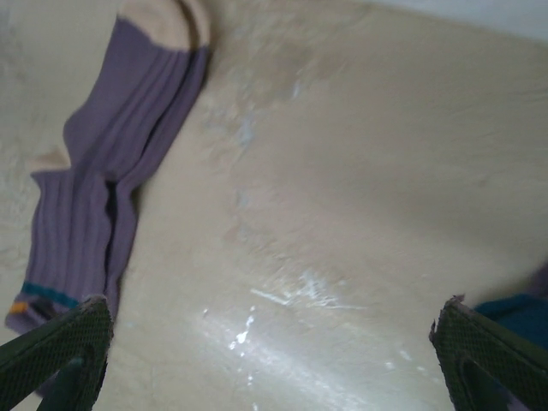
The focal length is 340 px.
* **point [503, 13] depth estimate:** 17.2 cm.
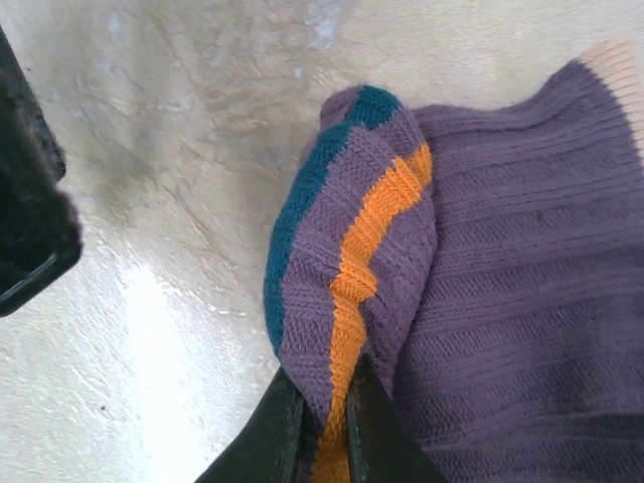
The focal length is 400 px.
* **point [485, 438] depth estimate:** 9.4 cm.
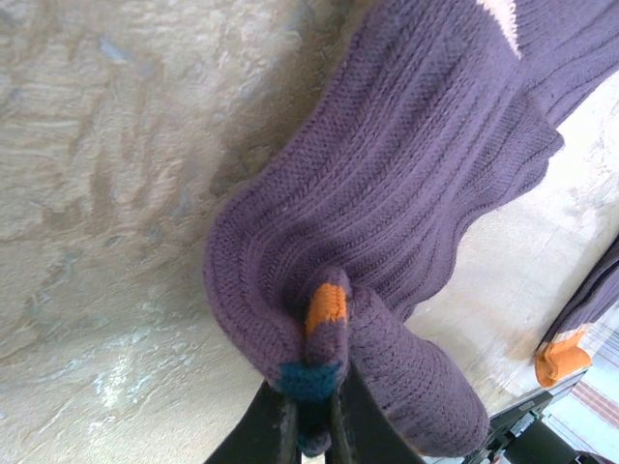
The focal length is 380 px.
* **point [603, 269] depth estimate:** 29.9 cm.
